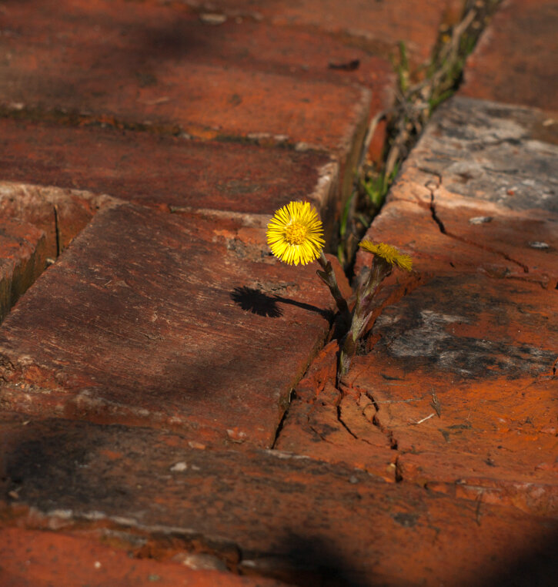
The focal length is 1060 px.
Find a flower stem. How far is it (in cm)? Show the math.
Pixel: (362, 314)
Opposite edges: (337, 380), (382, 259)
Size in the image = √((382 − 337)² + (380 − 259)²) = 129 px
Physical size ≈ 4.8 cm
Distance from the camera = focal length × physical size / size in the image = 1060 × 4.8 / 129 = 39.4 cm
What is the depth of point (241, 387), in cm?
38.1
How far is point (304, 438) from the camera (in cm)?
36.9
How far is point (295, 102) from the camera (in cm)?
57.6
